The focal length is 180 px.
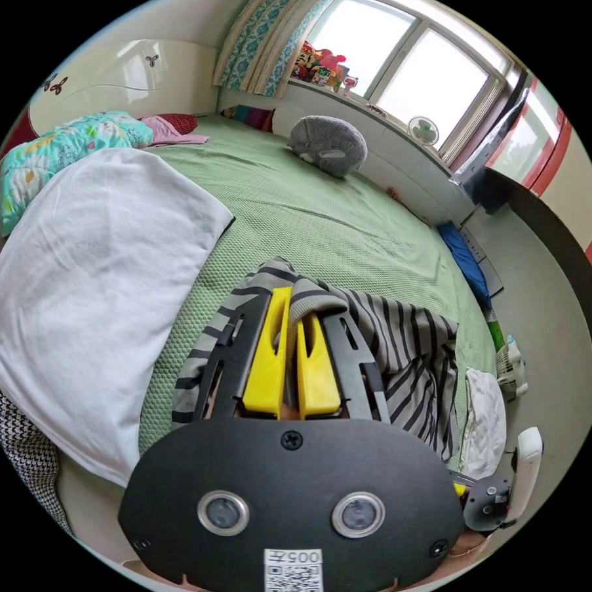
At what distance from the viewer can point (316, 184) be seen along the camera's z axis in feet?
2.278

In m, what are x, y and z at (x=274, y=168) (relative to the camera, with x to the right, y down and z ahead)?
(-0.085, -0.505, 0.636)

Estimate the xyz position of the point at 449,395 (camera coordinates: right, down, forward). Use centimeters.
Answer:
(33.9, 21.5, 28.7)

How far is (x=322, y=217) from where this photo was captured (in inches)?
20.77

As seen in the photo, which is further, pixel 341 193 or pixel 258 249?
pixel 341 193

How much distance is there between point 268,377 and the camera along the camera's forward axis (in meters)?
0.070

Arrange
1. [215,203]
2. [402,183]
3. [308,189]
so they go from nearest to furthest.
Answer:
[215,203]
[308,189]
[402,183]

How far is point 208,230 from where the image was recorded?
233 millimetres

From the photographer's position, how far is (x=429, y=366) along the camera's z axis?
0.320 meters

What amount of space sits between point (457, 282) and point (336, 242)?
78.3cm

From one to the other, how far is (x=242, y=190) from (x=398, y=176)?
1.250 metres

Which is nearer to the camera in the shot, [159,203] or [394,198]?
[159,203]

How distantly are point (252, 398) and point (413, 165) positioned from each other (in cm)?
161.9

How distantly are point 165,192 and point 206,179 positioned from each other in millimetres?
334

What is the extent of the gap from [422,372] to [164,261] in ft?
1.531

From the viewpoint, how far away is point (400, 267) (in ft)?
1.748

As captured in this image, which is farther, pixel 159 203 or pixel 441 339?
pixel 441 339

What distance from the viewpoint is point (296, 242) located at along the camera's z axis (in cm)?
41.0

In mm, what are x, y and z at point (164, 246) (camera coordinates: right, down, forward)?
(-158, -61, 187)

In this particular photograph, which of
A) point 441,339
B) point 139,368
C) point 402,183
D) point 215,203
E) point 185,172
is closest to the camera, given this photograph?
point 139,368

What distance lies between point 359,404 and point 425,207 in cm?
168.2

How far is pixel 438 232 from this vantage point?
1191mm

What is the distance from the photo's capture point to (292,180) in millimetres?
619
